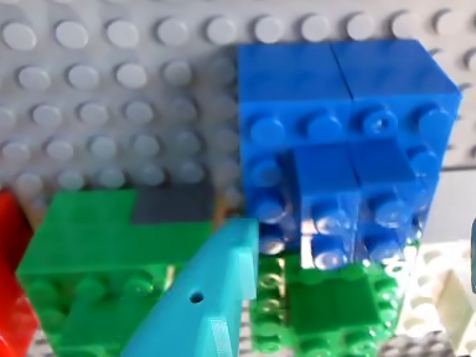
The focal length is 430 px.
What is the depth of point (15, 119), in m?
0.074
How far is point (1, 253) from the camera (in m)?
0.079
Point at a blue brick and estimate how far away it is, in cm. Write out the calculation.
Position in the image: (407, 99)
Opposite edges: (352, 109), (459, 104)
Size in the image = √((459 − 352)² + (109 − 104)²) = 107 px
Actual size ≈ 1.5 cm
Distance from the camera = focal length × actual size ÷ size in the image = 430 × 1.5 ÷ 107 = 6.0 cm
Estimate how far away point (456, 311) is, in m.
0.081
